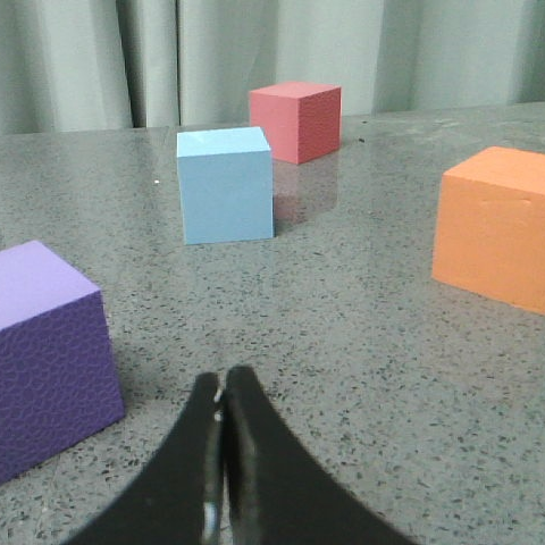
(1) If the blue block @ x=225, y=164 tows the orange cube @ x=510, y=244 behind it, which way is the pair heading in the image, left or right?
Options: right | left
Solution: left
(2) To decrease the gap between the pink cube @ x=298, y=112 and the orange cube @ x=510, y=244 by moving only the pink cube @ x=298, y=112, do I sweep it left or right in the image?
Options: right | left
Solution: right
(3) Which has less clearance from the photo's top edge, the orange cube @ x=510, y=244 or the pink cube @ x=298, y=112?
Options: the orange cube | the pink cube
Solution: the pink cube
